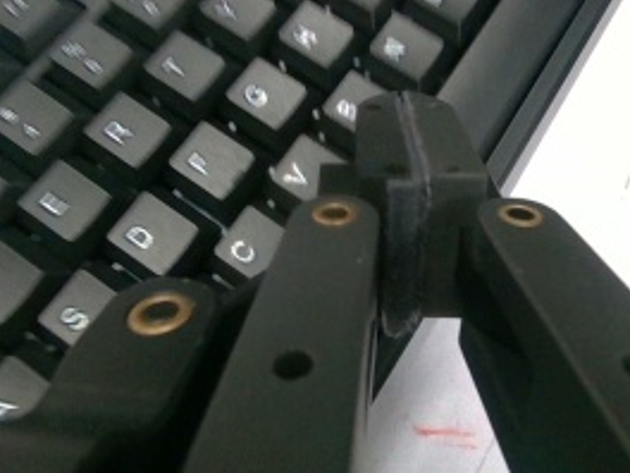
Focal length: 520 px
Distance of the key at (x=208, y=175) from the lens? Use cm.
Approximately 10.7cm

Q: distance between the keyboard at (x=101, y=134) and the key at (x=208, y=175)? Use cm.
Approximately 2.5cm

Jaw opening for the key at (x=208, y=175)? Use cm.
Approximately 1.7cm

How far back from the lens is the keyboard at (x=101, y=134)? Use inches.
Approximately 4.3in

